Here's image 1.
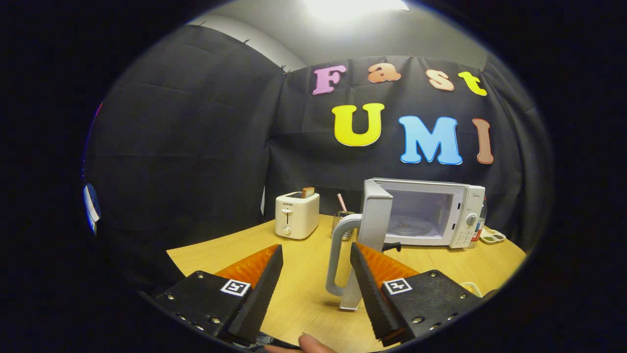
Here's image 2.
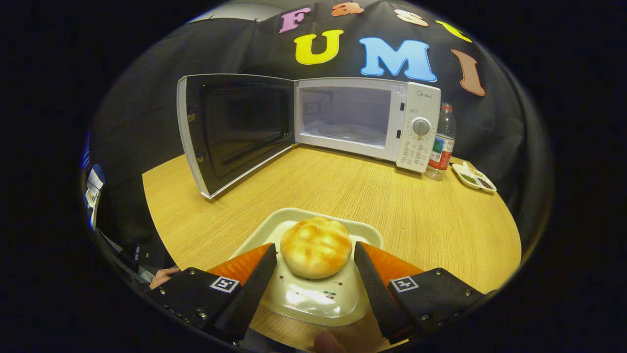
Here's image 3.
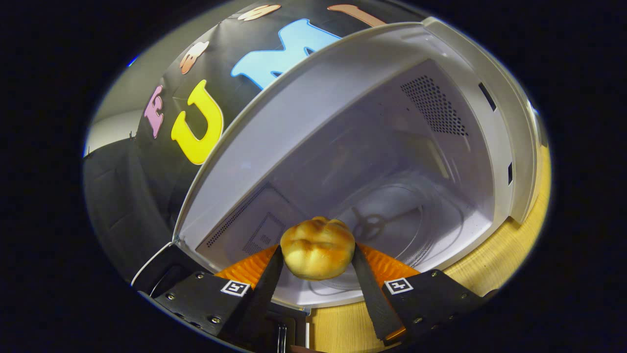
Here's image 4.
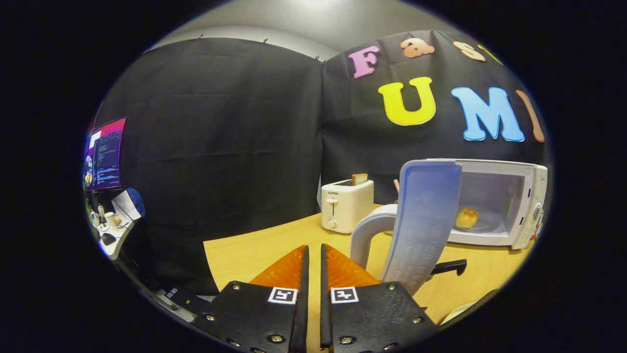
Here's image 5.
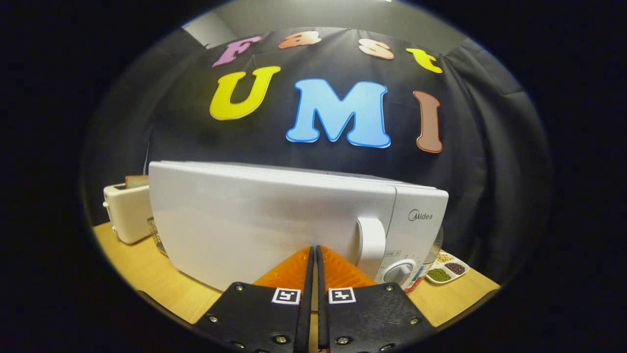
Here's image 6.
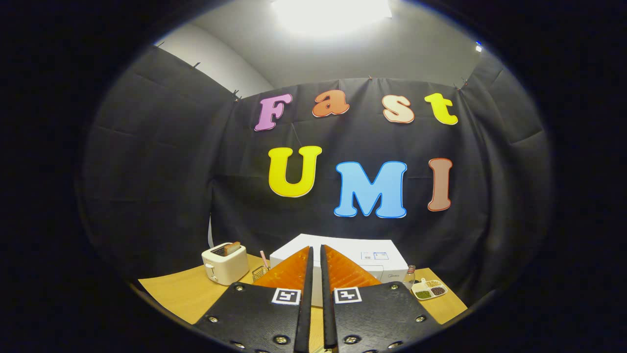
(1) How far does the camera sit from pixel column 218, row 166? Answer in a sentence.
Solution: In camera coordinates, pixel column 218, row 166 has a depth of 960 mm.
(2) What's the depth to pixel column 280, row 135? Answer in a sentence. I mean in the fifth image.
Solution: Seen from the camera, pixel column 280, row 135 lies at a depth of 509 mm.
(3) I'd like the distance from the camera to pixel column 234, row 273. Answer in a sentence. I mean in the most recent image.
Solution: Looking through the camera, pixel column 234, row 273 is about 502 mm away.
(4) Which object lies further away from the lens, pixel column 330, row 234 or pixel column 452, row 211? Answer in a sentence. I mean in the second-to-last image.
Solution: Comparing pixel column 452, row 211 and pixel column 330, row 234, the more distant object is pixel column 452, row 211.
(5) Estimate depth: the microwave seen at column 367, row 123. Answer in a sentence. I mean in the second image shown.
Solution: The distance from the camera to the microwave seen at column 367, row 123 is 415 mm.
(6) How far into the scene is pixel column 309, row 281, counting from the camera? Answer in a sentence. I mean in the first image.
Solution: The distance between the camera and pixel column 309, row 281 comes out to 305 mm.
